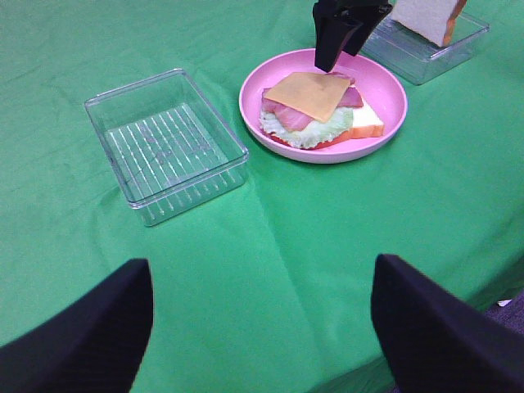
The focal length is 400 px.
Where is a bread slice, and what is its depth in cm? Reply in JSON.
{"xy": [431, 20], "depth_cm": 61.4}
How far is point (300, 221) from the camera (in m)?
0.427
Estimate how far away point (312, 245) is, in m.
0.408
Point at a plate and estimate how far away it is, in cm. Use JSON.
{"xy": [379, 86], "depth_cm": 54.3}
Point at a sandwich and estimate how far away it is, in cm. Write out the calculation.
Pixel: (312, 110)
Edges: (260, 110), (373, 110)
Span in the image = 373 - 260 = 113 px
Physical span: about 14.1 cm
Distance from the camera = focal length * physical span / span in the image = 400 * 14.1 / 113 = 49.9 cm
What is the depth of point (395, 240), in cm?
40.9
